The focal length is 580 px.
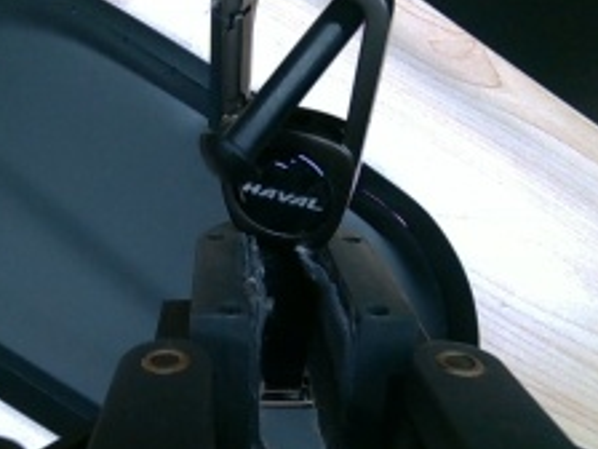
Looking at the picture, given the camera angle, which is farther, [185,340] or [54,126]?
[54,126]

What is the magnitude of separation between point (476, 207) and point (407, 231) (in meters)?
0.04

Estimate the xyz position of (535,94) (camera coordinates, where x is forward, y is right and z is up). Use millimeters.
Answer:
(286, 108, 60)

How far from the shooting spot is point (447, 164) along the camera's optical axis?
0.908 feet

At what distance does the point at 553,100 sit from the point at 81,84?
217 mm

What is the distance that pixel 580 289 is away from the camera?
0.923 ft

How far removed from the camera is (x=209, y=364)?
71mm

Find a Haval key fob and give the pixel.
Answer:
(281, 193)

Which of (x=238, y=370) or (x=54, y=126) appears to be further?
(x=54, y=126)

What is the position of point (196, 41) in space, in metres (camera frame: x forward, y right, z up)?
(0.262, -0.047, 0.082)

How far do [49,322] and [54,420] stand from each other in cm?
4.3

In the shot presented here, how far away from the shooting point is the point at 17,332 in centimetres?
23.9

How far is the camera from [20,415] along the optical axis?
0.24 metres

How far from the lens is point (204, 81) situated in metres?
0.26

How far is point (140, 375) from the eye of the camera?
6.8cm

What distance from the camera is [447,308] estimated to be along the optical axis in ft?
0.87

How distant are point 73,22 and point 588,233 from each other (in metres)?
0.25

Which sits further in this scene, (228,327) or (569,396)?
(569,396)
